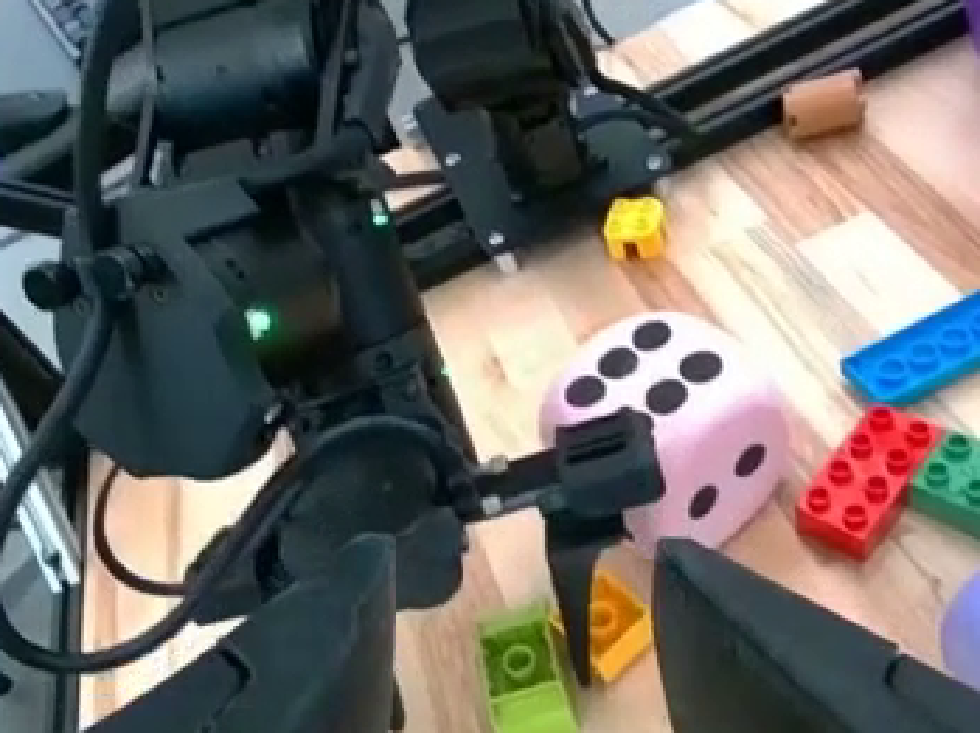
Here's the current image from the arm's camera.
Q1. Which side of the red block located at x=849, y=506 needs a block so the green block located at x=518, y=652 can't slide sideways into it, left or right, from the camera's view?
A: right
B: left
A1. B

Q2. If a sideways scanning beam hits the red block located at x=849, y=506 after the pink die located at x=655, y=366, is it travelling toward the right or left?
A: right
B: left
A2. A

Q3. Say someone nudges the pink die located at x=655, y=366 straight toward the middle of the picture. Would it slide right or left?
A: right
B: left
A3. B

